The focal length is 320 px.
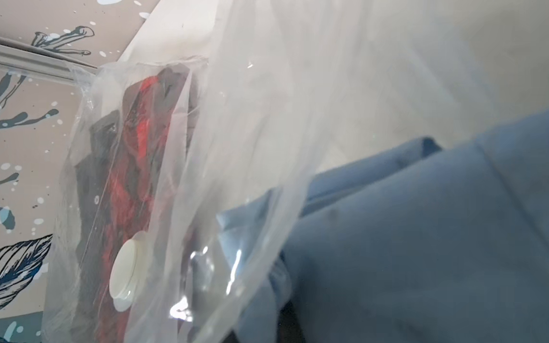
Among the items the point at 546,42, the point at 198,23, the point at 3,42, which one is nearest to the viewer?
the point at 546,42

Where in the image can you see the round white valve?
(127, 278)

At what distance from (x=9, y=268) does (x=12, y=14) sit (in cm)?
43.2

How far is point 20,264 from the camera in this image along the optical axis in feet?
1.976

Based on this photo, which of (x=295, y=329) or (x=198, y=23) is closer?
(x=295, y=329)

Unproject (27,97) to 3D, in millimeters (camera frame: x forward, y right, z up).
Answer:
(624, -515, 144)

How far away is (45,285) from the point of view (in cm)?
62.4

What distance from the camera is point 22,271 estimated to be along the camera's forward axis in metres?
0.603

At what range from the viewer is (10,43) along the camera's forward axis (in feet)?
1.934

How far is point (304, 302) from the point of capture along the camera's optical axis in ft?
0.303

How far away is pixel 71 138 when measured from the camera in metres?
0.648

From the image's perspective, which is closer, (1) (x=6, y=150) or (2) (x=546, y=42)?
(2) (x=546, y=42)

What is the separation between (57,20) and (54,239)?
38.4cm

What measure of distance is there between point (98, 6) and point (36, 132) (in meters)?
0.294

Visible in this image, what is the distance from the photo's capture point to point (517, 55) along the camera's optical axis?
123 mm

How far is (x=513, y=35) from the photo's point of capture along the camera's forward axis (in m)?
0.124

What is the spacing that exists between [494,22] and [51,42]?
731 millimetres

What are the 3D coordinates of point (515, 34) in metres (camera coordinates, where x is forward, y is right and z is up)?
(0.123, 0.091, 0.049)
